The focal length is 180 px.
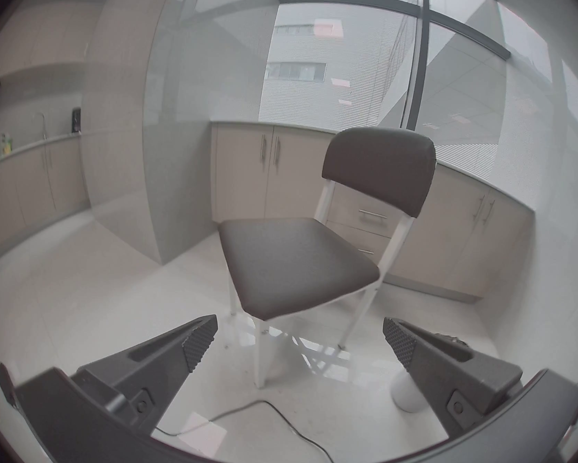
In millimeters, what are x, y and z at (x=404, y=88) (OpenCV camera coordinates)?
(809, -1026, 902)

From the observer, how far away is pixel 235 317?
733 mm

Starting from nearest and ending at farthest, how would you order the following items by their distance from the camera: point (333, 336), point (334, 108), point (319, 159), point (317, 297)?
point (317, 297), point (333, 336), point (319, 159), point (334, 108)

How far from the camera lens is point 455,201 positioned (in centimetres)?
68.7

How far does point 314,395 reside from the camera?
18.56 inches

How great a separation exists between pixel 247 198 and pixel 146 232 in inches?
24.70

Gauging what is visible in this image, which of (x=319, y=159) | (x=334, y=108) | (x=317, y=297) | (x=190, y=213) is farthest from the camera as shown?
(x=334, y=108)

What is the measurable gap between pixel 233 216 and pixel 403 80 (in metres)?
1.570

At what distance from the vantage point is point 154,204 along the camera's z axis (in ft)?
2.545

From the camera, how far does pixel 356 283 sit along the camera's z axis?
1.294 ft

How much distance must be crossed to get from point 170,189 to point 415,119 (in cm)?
158.7

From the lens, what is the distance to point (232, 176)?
1.064m

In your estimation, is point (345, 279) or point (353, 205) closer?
point (345, 279)

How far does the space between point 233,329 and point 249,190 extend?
2.511ft

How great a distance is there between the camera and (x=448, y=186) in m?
0.676

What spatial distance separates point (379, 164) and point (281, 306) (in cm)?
43.3

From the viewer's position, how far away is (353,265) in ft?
1.448

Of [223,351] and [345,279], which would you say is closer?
[345,279]

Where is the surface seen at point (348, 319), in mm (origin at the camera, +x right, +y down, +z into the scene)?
(287, 432, 795)

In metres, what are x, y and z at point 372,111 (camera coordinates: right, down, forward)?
(0.610, -0.886, 1.079)

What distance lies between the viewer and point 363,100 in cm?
106.3

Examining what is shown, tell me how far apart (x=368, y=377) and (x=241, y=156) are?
125.5 centimetres

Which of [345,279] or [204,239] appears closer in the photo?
[345,279]
